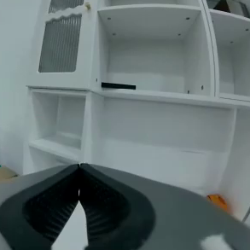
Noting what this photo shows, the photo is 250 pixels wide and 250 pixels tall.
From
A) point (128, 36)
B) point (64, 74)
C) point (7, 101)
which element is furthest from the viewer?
point (7, 101)

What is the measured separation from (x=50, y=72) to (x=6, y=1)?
1.504 metres

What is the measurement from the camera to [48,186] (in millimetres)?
64

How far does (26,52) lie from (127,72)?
2.559 ft

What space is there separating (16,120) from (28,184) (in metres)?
1.035

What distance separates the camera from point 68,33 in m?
0.407

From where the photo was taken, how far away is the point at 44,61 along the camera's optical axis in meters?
0.428

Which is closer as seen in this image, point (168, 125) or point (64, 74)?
point (64, 74)

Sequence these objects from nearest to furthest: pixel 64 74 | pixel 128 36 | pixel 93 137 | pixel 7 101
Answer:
pixel 64 74, pixel 93 137, pixel 128 36, pixel 7 101

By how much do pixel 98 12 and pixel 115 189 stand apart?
0.590 meters

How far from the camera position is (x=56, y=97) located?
25.43 inches

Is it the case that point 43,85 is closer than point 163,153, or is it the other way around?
point 43,85

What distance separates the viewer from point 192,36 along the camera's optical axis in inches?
20.10

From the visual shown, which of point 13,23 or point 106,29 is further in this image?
point 13,23

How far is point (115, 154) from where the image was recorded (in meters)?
0.739

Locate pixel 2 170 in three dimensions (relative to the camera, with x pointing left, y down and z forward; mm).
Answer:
(881, 401, 691)

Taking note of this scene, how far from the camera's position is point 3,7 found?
2.044 feet

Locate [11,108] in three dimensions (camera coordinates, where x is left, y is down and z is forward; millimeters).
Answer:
(881, -100, 754)

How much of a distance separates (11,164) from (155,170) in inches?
43.49

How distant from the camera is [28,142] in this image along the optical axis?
494mm

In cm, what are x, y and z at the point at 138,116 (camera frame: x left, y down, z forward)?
(-7.2, -4.4, 70.3)

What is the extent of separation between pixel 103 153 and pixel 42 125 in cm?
37.7

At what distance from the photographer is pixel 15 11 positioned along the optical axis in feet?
2.049
